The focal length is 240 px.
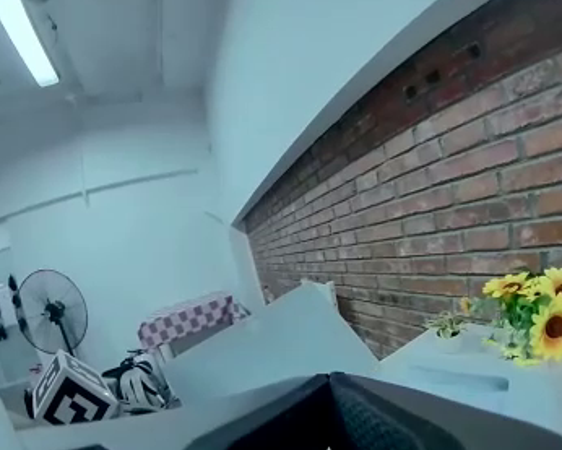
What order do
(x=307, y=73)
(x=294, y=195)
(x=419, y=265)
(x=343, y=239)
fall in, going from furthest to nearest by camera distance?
(x=294, y=195) → (x=343, y=239) → (x=307, y=73) → (x=419, y=265)

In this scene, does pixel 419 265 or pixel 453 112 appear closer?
pixel 453 112

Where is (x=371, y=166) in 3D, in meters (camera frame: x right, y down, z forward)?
(0.283, -0.194, 0.750)

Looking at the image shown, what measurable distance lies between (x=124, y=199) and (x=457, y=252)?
2.881 metres

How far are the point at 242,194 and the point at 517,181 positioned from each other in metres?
1.634

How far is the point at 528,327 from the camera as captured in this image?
8.76 inches

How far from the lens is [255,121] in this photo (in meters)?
1.284

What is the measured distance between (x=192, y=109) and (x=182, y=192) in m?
1.004

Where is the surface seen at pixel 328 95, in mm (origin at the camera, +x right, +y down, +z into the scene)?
(125, -376, 667)

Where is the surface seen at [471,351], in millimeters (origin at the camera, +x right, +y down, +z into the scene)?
(329, 218, 309)

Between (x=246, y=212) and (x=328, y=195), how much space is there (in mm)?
1242

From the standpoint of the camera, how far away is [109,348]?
2149mm

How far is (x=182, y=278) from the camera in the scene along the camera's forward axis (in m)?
2.537

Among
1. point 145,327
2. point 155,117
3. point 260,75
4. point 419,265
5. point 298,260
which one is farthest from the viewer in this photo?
point 155,117

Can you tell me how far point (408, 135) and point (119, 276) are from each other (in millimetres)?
2746

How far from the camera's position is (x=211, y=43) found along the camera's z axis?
2.033 meters

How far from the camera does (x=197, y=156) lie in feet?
9.143

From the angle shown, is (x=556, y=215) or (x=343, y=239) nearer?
(x=556, y=215)

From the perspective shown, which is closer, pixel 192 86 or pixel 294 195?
pixel 294 195

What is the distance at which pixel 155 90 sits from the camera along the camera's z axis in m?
2.704

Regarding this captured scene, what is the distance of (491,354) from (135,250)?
284.1cm

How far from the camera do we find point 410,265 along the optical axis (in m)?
0.652

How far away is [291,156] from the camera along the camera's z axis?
108.5 centimetres
